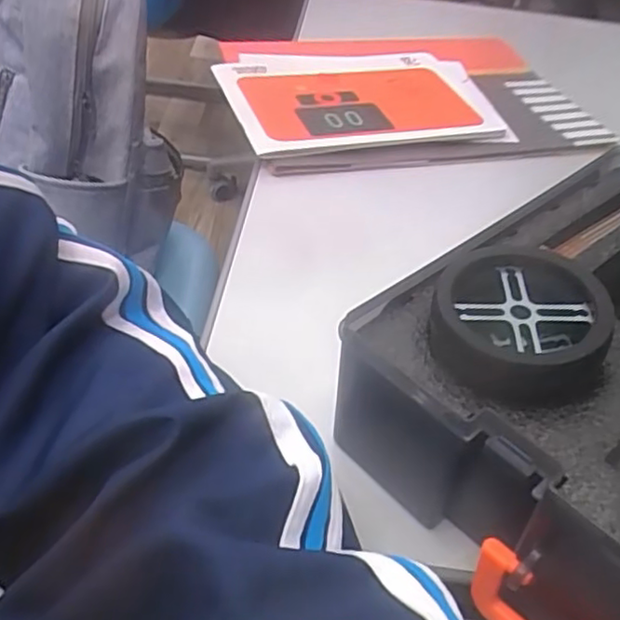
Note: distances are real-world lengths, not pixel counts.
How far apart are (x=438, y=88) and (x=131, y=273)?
40.0 centimetres

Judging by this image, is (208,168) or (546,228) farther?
(208,168)

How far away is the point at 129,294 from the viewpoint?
26.5 cm

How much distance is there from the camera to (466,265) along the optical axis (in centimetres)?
26.4

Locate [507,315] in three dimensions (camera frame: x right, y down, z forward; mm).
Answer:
(76, 2, 249)

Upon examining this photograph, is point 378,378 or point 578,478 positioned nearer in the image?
point 578,478

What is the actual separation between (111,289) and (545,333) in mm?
168

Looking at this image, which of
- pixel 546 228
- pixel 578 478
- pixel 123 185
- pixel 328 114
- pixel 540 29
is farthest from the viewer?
pixel 540 29

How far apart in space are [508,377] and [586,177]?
6.88 inches

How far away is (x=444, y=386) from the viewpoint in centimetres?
23.9

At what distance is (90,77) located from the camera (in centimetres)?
57.2

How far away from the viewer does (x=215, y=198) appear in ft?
4.768

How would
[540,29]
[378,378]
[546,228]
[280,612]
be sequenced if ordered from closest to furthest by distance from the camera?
[280,612]
[378,378]
[546,228]
[540,29]

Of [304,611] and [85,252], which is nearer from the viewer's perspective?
[304,611]

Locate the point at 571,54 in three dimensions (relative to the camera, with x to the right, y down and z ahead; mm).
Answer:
(327, -320, 812)

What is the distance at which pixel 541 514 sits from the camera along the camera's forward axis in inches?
8.19

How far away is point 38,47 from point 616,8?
1.055 metres

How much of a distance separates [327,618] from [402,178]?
0.376 meters

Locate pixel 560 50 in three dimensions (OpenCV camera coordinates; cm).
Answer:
(31.1, -32.1, 80.3)

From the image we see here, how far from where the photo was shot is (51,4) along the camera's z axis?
53.2cm

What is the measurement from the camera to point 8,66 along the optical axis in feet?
1.907

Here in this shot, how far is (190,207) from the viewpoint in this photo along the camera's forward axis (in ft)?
4.687

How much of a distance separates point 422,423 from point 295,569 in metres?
0.096
